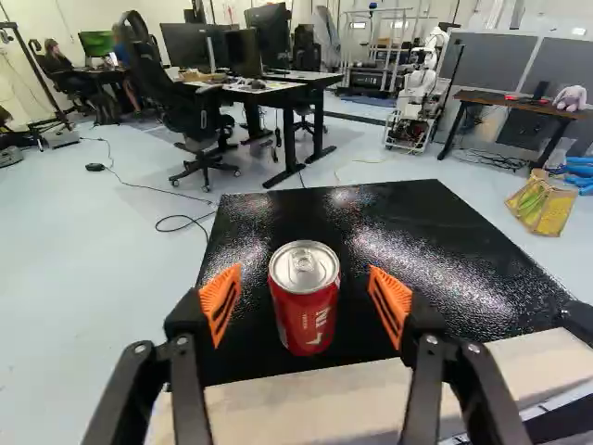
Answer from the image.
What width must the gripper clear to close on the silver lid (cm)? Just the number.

5.3

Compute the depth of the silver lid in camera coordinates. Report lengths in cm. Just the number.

16.7

